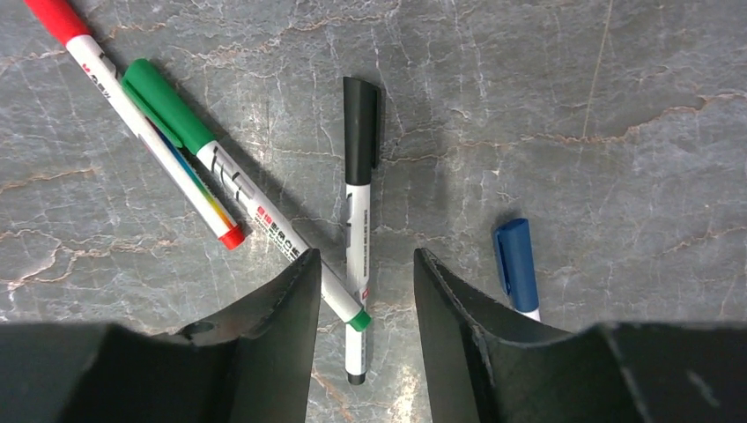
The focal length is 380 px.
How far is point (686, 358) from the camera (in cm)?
3.2
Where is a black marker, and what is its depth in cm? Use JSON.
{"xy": [359, 219], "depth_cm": 15.9}
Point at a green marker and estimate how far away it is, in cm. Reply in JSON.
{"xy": [237, 189], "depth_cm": 15.2}
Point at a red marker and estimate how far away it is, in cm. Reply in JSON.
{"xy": [151, 132], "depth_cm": 15.2}
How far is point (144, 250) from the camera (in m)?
0.178
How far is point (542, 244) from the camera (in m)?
0.169
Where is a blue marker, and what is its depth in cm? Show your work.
Location: (516, 265)
Endpoints: (498, 273), (534, 269)
Apparent size = sqrt((534 - 498)^2 + (273 - 269)^2) = 36 px
True size: about 1.5 cm
Depth = focal length * true size / apparent size = 380 * 1.5 / 36 = 15.8 cm
